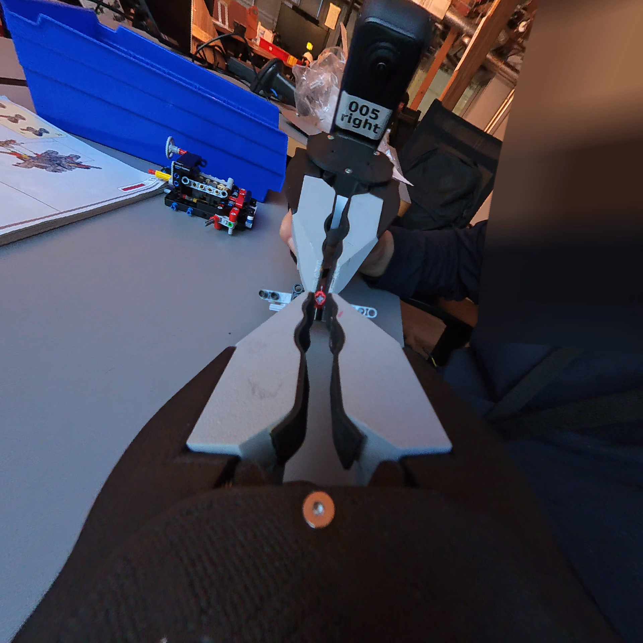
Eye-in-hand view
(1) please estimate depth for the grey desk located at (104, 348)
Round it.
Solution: About 17 cm.
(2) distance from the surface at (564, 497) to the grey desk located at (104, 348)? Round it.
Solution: About 30 cm.
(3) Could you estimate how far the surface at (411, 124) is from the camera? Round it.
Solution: About 190 cm.
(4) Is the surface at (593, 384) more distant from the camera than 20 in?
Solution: No.
